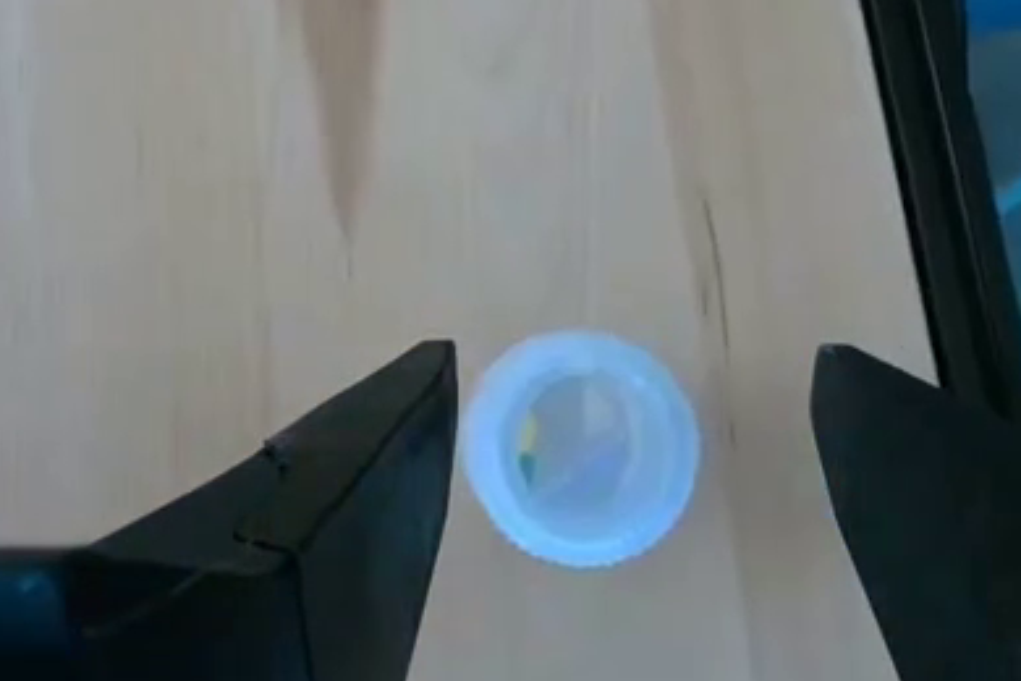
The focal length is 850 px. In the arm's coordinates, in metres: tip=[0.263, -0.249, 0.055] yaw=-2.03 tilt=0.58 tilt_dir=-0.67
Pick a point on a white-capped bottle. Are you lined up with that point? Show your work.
White-capped bottle: pixel (579, 446)
Spot straight below the gripper: (645, 387)
Gap right in the picture ≈ -0.009 m
Gap up in the picture ≈ -0.008 m
Picture right, in the arm's axes = (cos(yaw), sin(yaw)) = (cos(-2.03), sin(-2.03)) = (-0.443, -0.896)
Picture up, in the arm's axes = (-sin(yaw), cos(yaw)) = (0.896, -0.443)
Move = gap right × picture right + gap up × picture up = -0.009 × (-0.443, -0.896) + (-0.008) × (0.896, -0.443) = (-0.003, 0.012) m
New position = tip + move = (0.263, -0.249) + (-0.003, 0.012) = (0.260, -0.237) m
Distance to move = √((-0.003)² + 0.012²) = 0.012 m
Lined up (within 0.02 m)? 0.012 < 0.02, so yes
